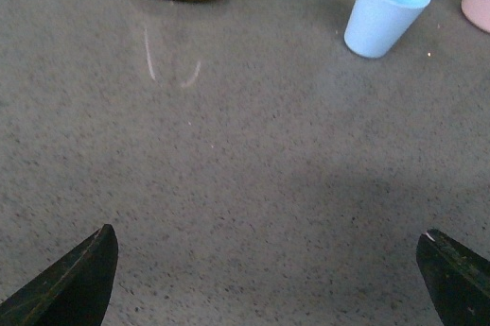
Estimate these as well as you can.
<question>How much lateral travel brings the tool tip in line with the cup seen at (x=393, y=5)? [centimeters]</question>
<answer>For the cup seen at (x=393, y=5): 17 cm to the right.</answer>
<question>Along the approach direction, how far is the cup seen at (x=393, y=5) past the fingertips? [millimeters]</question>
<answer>The cup seen at (x=393, y=5): 350 mm.</answer>
